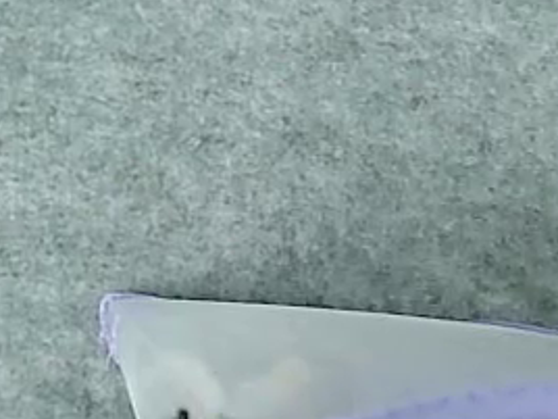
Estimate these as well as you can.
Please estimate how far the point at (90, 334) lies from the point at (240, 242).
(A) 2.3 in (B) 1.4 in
(A)
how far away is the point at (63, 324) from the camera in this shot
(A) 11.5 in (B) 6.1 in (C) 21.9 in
(A)
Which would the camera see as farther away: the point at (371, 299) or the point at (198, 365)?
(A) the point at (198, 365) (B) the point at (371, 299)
(B)
